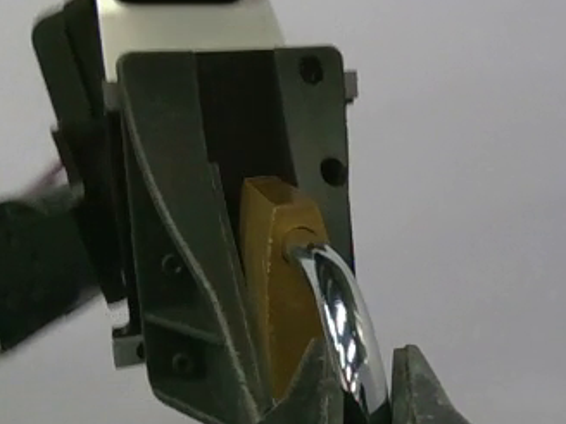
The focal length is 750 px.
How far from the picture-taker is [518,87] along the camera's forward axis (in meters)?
0.81

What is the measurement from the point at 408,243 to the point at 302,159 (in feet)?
1.97

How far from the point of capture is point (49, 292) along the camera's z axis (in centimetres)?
32.7

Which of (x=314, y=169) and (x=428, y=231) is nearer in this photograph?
(x=314, y=169)

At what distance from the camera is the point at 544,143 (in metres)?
0.82

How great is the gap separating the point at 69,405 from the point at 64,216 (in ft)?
1.58

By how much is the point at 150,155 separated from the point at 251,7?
0.07m

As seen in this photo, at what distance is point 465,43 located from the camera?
797mm

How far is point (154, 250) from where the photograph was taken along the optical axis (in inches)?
8.16

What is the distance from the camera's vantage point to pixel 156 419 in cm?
75.8

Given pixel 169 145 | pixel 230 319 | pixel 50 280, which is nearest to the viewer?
pixel 230 319

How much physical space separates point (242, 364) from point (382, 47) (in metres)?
0.66

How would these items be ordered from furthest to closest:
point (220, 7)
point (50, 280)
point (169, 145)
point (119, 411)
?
point (119, 411) > point (50, 280) > point (220, 7) > point (169, 145)

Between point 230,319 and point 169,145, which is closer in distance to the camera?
point 230,319

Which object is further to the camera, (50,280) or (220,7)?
(50,280)

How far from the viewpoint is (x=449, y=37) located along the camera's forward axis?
2.604 ft

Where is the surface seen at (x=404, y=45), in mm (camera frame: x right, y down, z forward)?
(129, -174, 786)

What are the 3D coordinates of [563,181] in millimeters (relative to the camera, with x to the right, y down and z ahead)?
(320, -35, 825)

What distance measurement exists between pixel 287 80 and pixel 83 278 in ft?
0.49

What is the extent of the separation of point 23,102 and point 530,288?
0.56m

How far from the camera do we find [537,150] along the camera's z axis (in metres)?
0.82

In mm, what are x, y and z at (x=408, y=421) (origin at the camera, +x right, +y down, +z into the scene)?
(17, 28, 98)

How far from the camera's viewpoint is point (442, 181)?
31.50 inches
